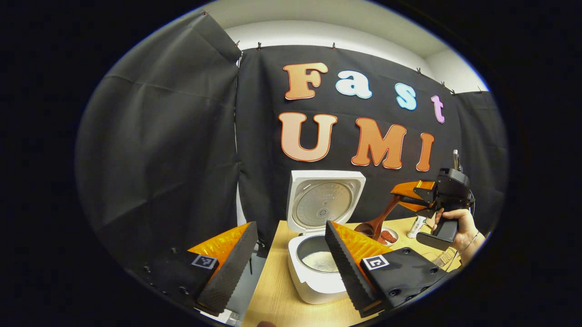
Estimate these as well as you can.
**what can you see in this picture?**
there's an open white rice cooker on a wooden table, black curtains with colourful letters on them, gripper jaws up front, and a hand holding another gripper device on the right.

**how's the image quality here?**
fisheye view with dark edges, a bit soft but well lit

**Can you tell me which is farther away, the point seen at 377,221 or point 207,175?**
point 207,175

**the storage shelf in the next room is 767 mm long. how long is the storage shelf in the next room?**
it's 767 mm long.

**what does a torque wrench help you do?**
it lets you tighten a bolt to a set amount of torque so you don't over- or under-tighten it.

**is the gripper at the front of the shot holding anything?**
no, its jaws look open and empty

